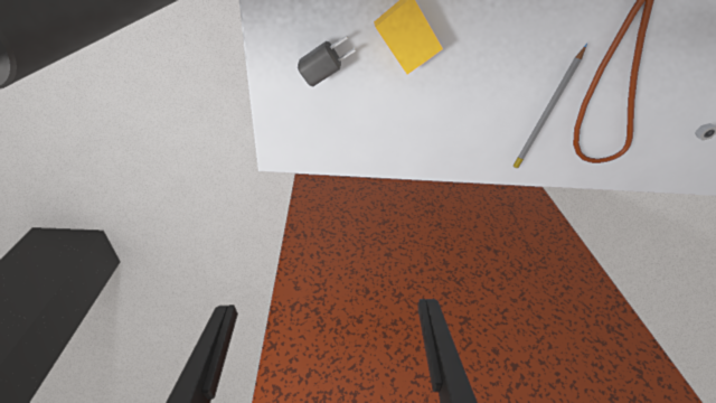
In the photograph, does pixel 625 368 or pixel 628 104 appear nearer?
pixel 628 104

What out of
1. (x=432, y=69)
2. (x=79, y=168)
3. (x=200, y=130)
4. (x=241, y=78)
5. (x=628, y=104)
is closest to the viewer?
(x=432, y=69)

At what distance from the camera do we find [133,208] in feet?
4.15

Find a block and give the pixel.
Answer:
(407, 35)

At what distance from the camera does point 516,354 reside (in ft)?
1.89

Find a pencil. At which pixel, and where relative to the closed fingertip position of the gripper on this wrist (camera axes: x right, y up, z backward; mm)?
(549, 106), offset (213, 135, -246)

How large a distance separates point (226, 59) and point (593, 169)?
0.90 m

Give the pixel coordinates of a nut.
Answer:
(706, 131)

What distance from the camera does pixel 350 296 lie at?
0.64 metres

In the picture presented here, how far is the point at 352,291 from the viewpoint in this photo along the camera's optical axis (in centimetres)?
64.5

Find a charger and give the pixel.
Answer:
(321, 63)

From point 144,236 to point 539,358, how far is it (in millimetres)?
1403

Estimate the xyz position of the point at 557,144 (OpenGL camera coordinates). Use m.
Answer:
(0.233, 0.066, -0.398)

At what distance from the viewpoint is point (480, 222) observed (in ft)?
2.73

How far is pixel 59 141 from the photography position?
3.537ft

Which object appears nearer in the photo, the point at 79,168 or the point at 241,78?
the point at 241,78

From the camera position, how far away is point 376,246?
2.424 ft

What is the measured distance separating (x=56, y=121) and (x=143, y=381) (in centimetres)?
185.4

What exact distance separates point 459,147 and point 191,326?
6.072ft

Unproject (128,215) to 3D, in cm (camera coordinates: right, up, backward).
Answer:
(-86.7, -5.3, -128.4)

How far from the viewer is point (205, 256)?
1.45m
